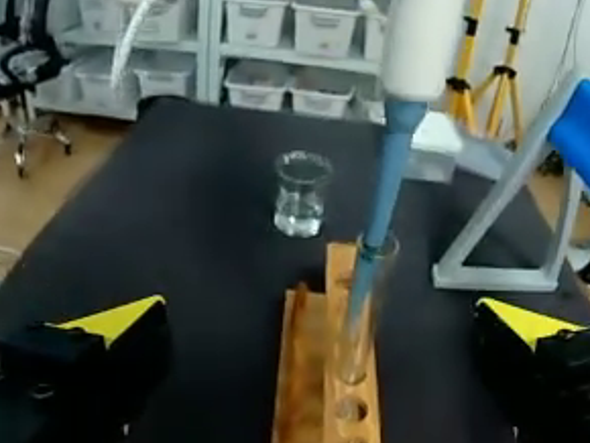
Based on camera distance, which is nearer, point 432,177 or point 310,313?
point 310,313

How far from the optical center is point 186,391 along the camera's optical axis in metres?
0.344

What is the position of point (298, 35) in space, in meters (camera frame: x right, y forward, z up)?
(0.007, 1.766, 0.815)

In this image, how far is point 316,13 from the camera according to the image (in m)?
1.663

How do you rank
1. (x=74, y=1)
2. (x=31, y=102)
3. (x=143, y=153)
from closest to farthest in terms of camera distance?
(x=143, y=153) < (x=74, y=1) < (x=31, y=102)

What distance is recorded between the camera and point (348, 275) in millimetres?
358

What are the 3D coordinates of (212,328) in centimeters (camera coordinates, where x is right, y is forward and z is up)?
(-8.0, 40.3, -10.5)

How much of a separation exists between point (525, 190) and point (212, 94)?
1703 mm

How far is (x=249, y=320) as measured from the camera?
0.417 metres

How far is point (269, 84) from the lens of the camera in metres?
2.086

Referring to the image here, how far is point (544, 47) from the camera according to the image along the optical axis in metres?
2.087

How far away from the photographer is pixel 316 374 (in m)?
0.354

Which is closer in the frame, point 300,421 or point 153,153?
point 300,421

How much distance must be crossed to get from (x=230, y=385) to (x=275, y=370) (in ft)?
0.141

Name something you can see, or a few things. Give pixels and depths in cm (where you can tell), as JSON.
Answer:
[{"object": "tube", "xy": [361, 309], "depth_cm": 22.7}, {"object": "beaker", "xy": [300, 192]}]

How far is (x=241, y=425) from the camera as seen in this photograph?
32.5 cm

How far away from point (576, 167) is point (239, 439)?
349 millimetres
